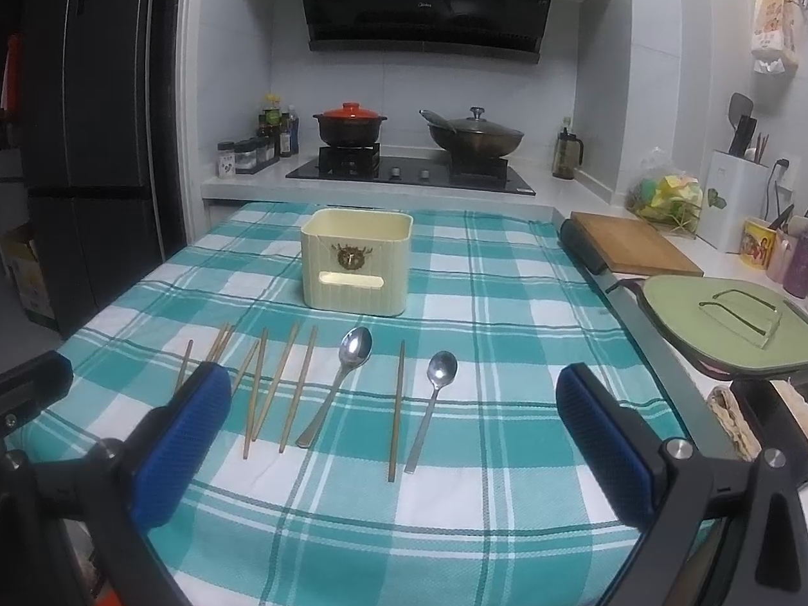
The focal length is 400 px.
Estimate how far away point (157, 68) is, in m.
0.90
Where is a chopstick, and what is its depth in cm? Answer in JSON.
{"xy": [310, 343], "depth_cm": 51.7}
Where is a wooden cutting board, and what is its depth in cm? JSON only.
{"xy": [628, 245], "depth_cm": 70.0}
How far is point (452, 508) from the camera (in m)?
0.29
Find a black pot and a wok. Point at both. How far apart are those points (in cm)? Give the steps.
Black pot: pixel (350, 126), depth ≈ 122.7 cm
Wok: pixel (475, 137), depth ≈ 114.2 cm
Gap in the image plane ≈ 38.8 cm
Depth gap = 122.7 − 114.2 = 8.5 cm
Total distance = √(gap in the image plane² + depth gap²) = √(38.8² + 8.5²) = 39.7 cm
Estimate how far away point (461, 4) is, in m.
1.17
